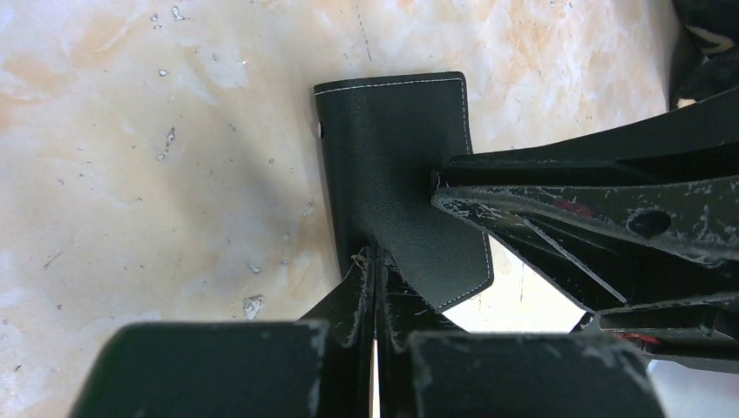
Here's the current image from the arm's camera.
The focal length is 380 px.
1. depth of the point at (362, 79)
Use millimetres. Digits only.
149
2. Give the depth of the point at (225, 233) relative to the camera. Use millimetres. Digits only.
132
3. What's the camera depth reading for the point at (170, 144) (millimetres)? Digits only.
119
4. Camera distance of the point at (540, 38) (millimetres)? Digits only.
222
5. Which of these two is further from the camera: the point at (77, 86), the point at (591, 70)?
point at (591, 70)
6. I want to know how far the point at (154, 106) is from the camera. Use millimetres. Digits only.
116
